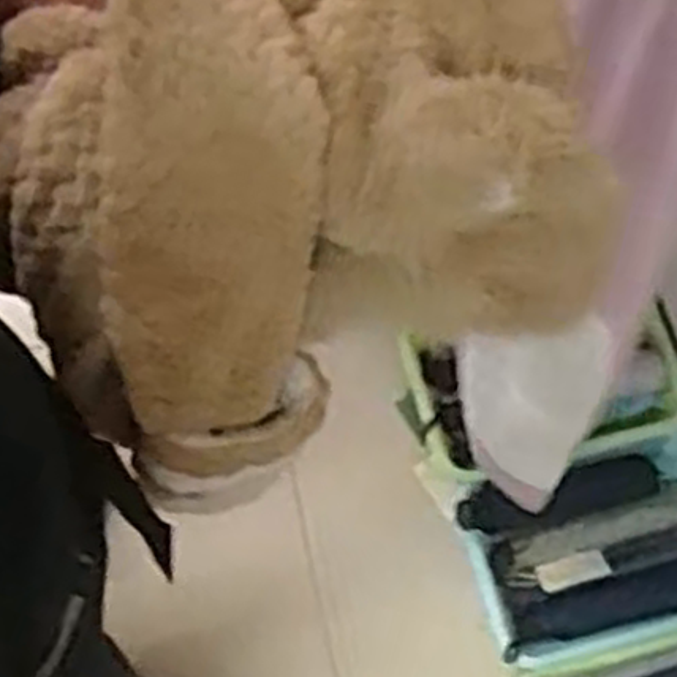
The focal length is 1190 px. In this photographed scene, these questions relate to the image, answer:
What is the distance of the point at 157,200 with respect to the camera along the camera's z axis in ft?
1.54

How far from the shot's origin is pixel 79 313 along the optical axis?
52.3cm

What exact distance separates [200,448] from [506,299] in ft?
0.58

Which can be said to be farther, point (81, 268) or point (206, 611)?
point (206, 611)

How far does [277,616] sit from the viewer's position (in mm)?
1565

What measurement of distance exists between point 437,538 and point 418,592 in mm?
72

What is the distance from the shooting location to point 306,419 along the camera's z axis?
0.61 meters

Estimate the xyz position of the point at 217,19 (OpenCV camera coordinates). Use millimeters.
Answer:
(-47, -125, 463)

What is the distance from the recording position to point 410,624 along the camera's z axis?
151.8 cm

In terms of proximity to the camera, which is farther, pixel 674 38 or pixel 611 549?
pixel 611 549

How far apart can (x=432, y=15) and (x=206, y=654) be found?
1.24 meters

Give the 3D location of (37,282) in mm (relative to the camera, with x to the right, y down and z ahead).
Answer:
(-135, -25, 529)

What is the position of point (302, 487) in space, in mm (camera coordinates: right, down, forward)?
(-48, 199, 1581)

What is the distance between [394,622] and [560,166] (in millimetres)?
1126

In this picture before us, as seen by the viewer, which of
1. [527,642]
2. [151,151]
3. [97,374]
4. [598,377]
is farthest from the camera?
[527,642]

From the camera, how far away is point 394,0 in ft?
1.59

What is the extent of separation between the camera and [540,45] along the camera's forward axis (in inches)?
18.46

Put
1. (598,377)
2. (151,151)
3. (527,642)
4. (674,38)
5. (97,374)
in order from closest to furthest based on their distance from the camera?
(151,151)
(97,374)
(674,38)
(598,377)
(527,642)

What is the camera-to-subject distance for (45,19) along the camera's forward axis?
1.733ft

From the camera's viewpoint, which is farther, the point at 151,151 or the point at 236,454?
the point at 236,454

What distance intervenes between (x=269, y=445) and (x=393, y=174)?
19.0 centimetres

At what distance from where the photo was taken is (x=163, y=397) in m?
0.55

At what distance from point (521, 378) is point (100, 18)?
0.70m
